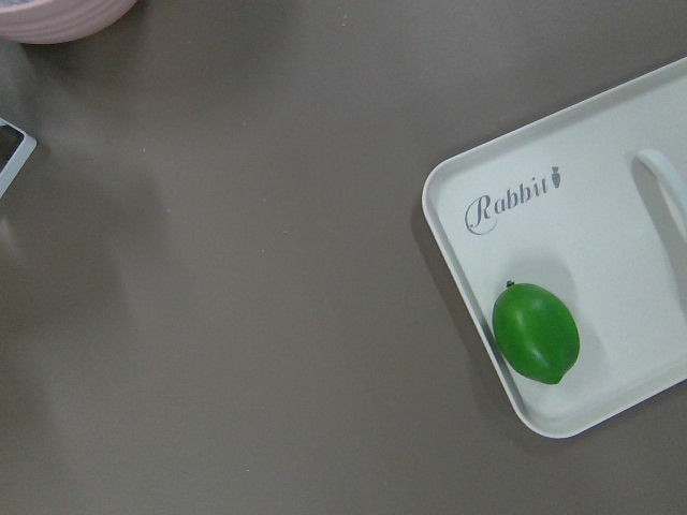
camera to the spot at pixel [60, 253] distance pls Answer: 0.377m
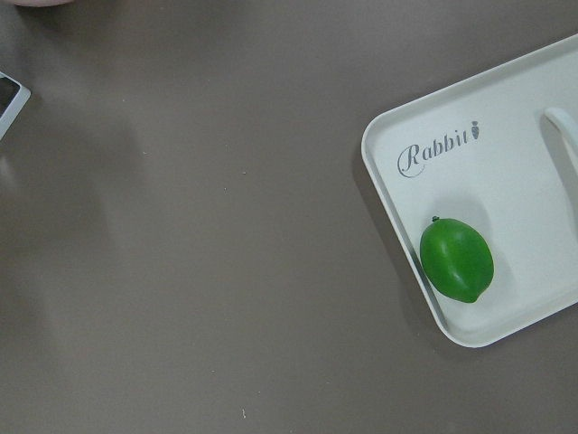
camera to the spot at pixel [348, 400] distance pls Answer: 0.364m
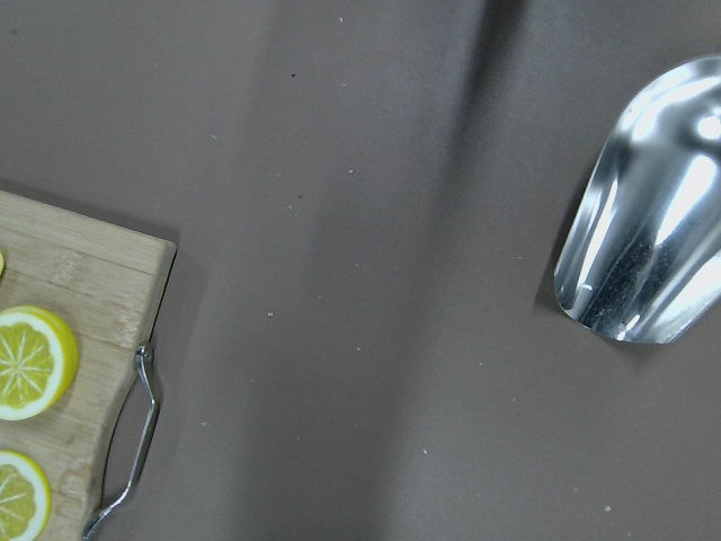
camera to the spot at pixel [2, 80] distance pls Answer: 0.331m
